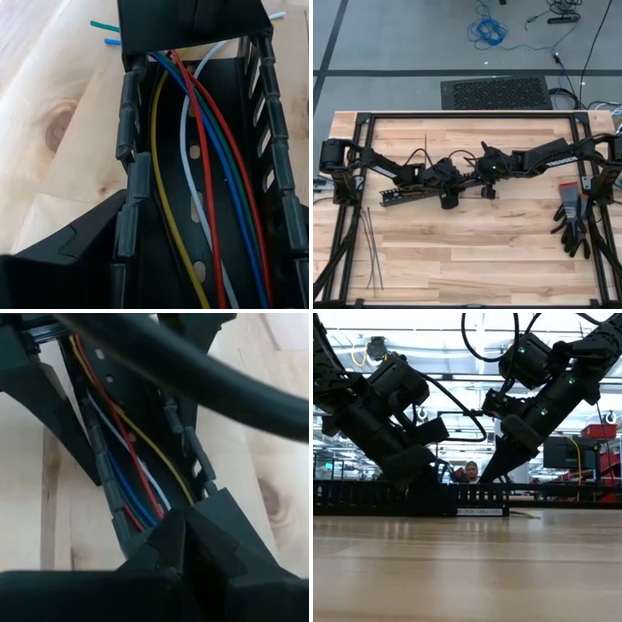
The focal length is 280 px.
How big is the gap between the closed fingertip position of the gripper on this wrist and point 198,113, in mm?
37

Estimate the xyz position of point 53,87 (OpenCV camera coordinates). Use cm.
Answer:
(-5.3, -3.5, 15.2)

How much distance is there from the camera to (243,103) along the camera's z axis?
11.7 cm

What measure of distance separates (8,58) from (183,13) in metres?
0.127

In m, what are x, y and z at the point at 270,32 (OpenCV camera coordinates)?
(0.038, -0.040, 0.088)

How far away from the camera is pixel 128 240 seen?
70mm

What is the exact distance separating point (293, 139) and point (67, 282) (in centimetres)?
10.7

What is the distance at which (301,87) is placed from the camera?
13.2cm

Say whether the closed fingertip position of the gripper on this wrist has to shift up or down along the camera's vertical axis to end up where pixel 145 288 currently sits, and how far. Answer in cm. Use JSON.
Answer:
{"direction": "down", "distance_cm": 2.5}

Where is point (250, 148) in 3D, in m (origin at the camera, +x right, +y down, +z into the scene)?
(0.038, -0.003, 0.107)

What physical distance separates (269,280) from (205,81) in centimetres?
8.5

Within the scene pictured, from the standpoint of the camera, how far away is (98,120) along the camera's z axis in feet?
0.453

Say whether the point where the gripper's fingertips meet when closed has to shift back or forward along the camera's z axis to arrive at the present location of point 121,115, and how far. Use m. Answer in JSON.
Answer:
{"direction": "back", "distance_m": 0.024}

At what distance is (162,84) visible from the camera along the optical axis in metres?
0.127

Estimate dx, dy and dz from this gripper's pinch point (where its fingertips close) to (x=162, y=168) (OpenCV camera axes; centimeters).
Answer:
(-1.5, -1.4, 0.3)

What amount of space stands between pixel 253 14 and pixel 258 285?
0.088m

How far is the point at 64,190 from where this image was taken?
0.123 meters

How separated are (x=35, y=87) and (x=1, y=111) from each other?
0.068ft

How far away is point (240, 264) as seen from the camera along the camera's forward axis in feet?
0.300

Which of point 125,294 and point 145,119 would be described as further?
point 145,119

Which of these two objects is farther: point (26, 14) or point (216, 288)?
point (26, 14)

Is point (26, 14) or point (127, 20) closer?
point (127, 20)

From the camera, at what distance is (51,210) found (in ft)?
0.392

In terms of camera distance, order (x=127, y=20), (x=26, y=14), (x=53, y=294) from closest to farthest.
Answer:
1. (x=53, y=294)
2. (x=127, y=20)
3. (x=26, y=14)

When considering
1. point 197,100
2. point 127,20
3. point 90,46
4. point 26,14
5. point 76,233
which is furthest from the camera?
point 26,14

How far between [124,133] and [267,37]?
0.056m

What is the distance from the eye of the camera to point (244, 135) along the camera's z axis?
0.364 feet
